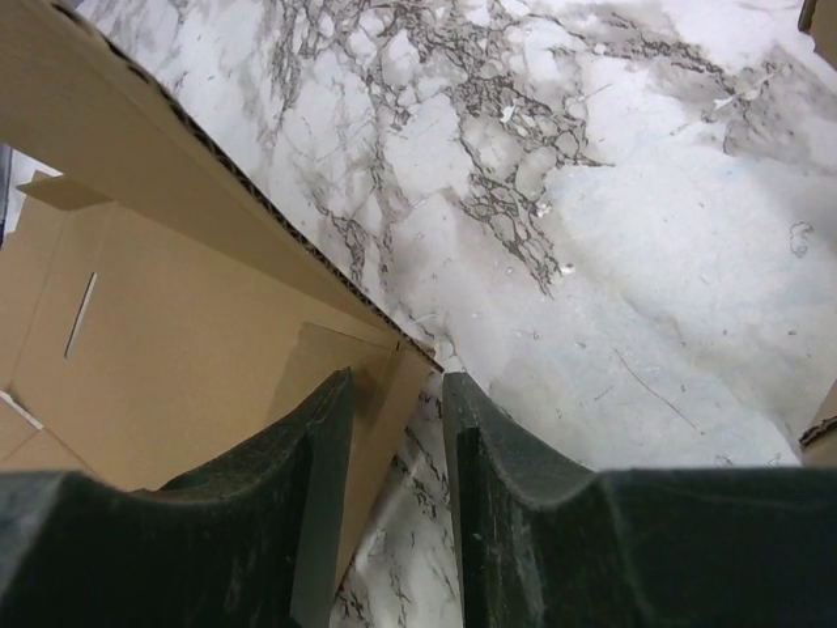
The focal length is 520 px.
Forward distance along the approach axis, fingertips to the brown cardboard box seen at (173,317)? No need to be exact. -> Roughly 7 cm.
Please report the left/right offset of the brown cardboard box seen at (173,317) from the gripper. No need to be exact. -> From here, 11 cm to the left.
